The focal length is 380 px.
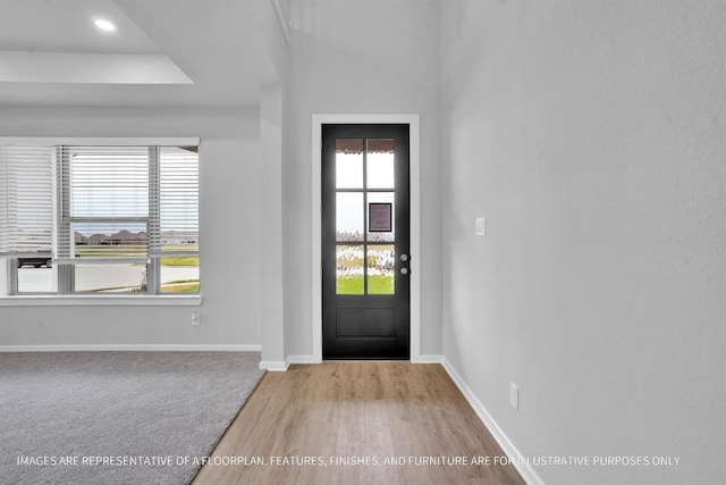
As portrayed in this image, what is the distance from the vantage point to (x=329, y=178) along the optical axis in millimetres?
3590

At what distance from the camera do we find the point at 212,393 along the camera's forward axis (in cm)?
282

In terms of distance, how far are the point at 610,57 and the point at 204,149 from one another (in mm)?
3582

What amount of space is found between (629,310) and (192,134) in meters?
3.93

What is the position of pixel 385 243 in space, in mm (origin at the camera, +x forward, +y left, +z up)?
(3609, -209, -11)

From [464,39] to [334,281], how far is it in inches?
89.1

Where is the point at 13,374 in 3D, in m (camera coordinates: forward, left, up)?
(3.25, 2.97, -1.12)

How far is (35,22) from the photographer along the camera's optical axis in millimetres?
2955

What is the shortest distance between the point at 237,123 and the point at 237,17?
1.53m

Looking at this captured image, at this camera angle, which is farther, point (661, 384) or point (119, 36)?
point (119, 36)

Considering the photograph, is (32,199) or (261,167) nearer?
(261,167)

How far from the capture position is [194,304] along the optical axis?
3881 millimetres

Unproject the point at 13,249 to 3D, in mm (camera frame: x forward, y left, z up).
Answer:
(3928, 3595, -70)

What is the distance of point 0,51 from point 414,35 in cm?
363

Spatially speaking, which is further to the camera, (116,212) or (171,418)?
(116,212)

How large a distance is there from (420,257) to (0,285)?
4.33 metres

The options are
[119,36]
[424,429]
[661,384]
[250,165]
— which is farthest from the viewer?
[250,165]

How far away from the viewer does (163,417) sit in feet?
8.02

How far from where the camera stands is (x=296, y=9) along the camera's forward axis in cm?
351

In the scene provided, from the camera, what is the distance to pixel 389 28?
354 centimetres

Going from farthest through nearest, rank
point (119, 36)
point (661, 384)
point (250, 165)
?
point (250, 165) > point (119, 36) > point (661, 384)

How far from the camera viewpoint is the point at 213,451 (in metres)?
2.07

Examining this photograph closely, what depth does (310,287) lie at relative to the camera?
139 inches
